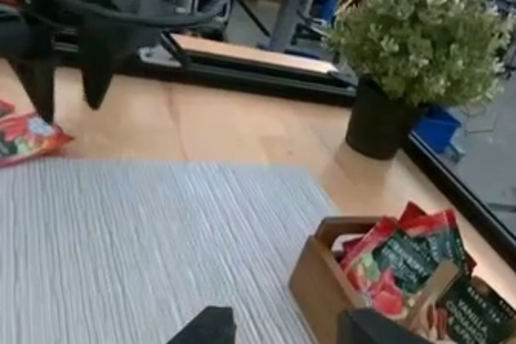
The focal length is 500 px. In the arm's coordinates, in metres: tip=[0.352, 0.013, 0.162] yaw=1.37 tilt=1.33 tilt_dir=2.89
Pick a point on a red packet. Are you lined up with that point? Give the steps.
Red packet: at (14, 138)
Spot straight below the gripper: below the picture
Error right in the picture ≈ -0.178 m
Error up in the picture ≈ 0.315 m
Picture right, in the arm's axes = (cos(yaw), sin(yaw)) = (cos(1.37), sin(1.37)) = (0.199, 0.980)
Picture up, in the arm's axes = (-sin(yaw), cos(yaw)) = (-0.980, 0.199)
Move = error right × picture right + error up × picture up = -0.178 × (0.199, 0.980) + 0.315 × (-0.980, 0.199) = (-0.344, -0.112) m
New position = tip + move = (0.352, 0.013) + (-0.344, -0.112) = (0.008, -0.099) m
Length of the move = √((-0.344)² + (-0.112)²) = 0.362 m
Lined up (within 0.02 m)? 0.362 ≥ 0.02, so no
